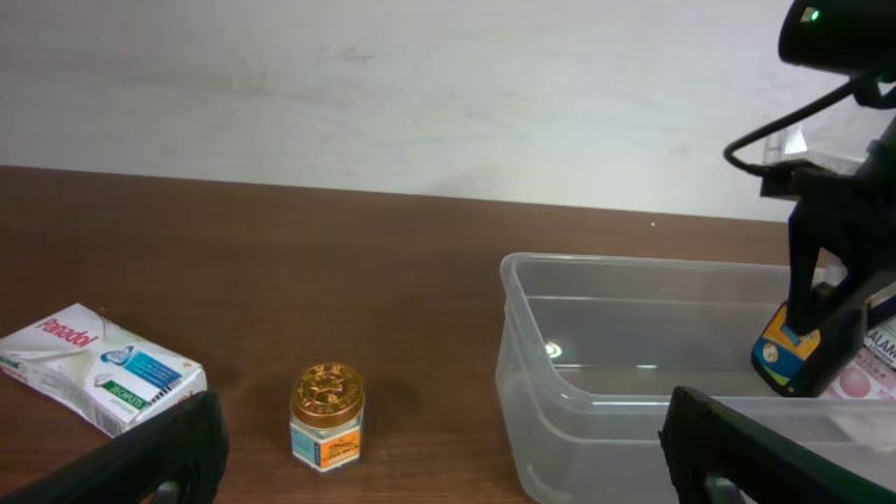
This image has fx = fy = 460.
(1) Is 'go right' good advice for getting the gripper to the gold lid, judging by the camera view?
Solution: no
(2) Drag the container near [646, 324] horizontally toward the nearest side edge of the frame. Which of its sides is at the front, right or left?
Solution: right
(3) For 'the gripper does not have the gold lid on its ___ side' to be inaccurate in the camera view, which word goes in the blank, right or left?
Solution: left
